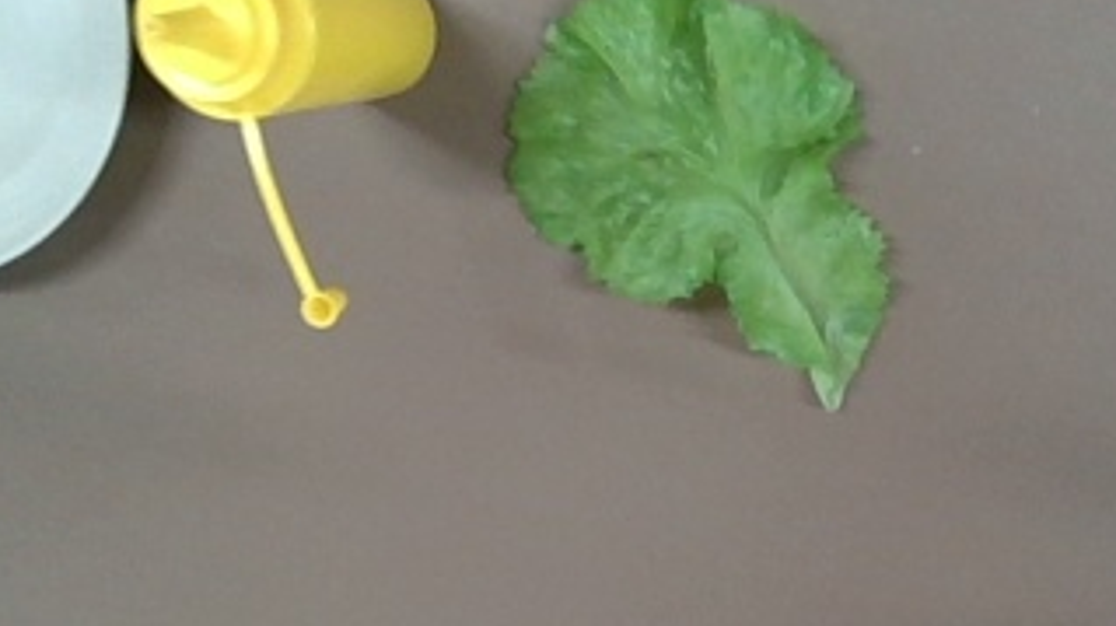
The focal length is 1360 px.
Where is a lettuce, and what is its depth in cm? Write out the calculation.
Position in the image: (680, 124)
Edges: (538, 65), (883, 251)
Span in pixels = √((883 - 538)² + (251 - 65)²) = 392 px
Physical span ≈ 13.9 cm
Depth = focal length × physical span / span in pixels = 1360 × 13.9 / 392 = 48.2 cm
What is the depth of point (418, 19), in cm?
46.1
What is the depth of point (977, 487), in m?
0.517
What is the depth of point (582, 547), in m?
0.543
